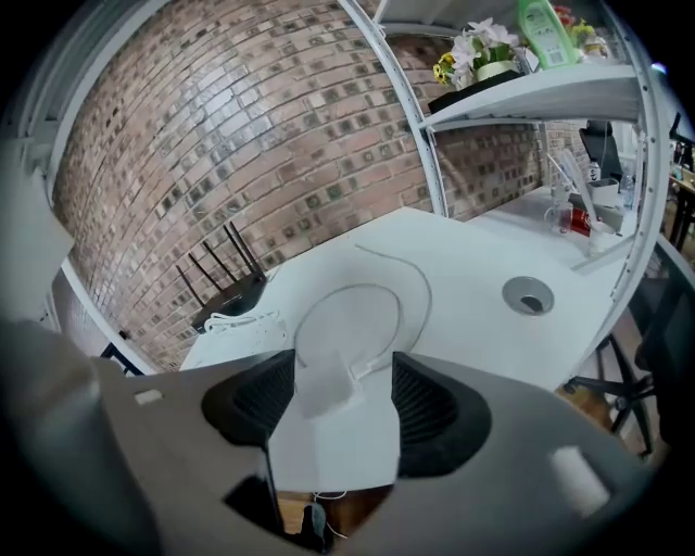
| farther from lens, the white charger at (x=326, y=382) or the spot at (x=251, y=321) | spot at (x=251, y=321) |
| farther from lens, the spot at (x=443, y=355) or the spot at (x=254, y=312) | spot at (x=254, y=312) |
| farther from lens, the spot at (x=492, y=273) or the spot at (x=351, y=286) | spot at (x=351, y=286) |
| depth reading for the spot at (x=432, y=203) (mm) | 521 |
| the spot at (x=351, y=286) / the white charger at (x=326, y=382) distance (mm) | 169 |
| range to the spot at (x=390, y=217) (mm) | 517 |
